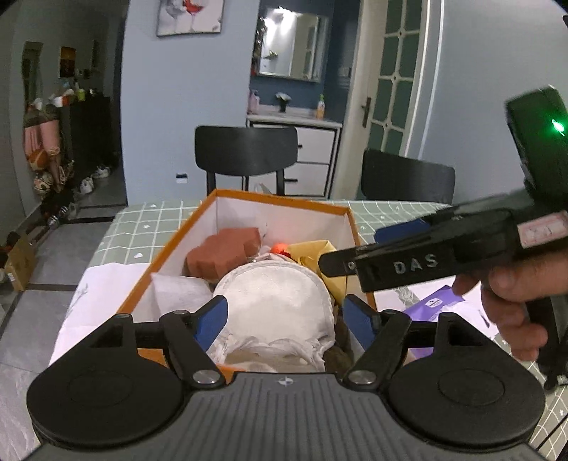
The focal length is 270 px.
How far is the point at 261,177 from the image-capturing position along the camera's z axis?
6.686 feet

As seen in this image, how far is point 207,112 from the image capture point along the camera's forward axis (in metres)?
1.585

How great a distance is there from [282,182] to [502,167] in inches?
36.32

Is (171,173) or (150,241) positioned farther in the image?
(171,173)

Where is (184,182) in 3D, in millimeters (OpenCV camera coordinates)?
(-759, -416, 1817)

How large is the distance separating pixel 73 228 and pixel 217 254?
81.01 inches

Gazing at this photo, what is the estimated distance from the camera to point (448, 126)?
0.999 metres

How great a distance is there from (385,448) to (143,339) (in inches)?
3.40

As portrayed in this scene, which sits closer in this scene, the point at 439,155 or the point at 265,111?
the point at 439,155

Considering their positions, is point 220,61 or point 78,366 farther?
point 220,61

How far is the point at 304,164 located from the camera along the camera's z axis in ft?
6.759

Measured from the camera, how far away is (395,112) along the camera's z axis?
1.475 meters

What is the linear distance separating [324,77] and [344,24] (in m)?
0.573

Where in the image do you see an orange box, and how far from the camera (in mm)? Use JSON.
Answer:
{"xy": [167, 262], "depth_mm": 262}

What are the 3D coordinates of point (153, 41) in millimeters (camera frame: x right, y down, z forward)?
(-868, -1274, 1188)

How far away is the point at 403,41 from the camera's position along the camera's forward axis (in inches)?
48.62

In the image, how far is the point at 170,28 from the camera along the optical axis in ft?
3.817

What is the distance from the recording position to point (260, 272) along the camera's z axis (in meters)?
0.298
